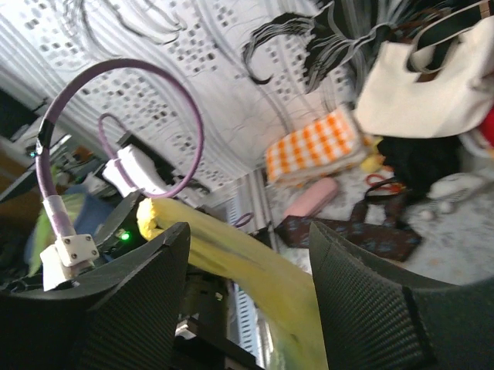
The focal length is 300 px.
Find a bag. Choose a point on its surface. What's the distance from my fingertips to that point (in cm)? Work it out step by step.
Where the fingertips would meet: pixel (247, 226), depth ~ 14.9 cm
Bag: pixel (450, 54), depth ~ 58.5 cm
Forward = object depth - fingertip depth = 58.5 - 14.9 = 43.6 cm
Right of the fingertips ~ 40.0 cm
Down from the fingertips ~ -28.5 cm
Straight-line distance = sqrt(forward**2 + right**2 + down**2) = sqrt(43.6**2 + 40.0**2 + (-28.5)**2) = 65.7 cm
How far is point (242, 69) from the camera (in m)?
0.711
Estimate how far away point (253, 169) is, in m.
0.968
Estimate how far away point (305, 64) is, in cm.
72.2
